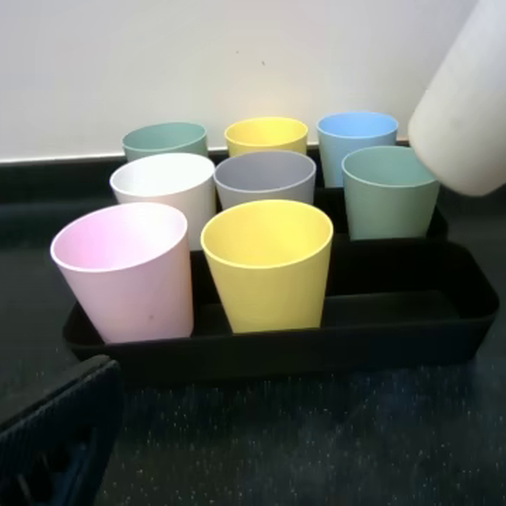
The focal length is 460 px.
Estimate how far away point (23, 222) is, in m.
0.47
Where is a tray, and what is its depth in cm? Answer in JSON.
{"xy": [411, 301], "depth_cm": 34.2}
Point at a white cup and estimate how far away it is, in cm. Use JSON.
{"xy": [166, 177], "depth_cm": 36.0}
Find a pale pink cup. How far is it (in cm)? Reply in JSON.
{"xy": [120, 252], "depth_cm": 29.8}
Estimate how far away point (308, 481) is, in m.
0.23
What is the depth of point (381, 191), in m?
0.32
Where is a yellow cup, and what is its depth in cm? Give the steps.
Position in the image: (266, 238)
Opposite edges: (264, 201), (274, 329)
Span in pixels = sqrt((274 - 264)^2 + (329 - 201)^2) = 128 px
Real span ≈ 8.4 cm
Depth = focal length * real span / span in pixels = 460 * 8.4 / 128 = 30.2 cm
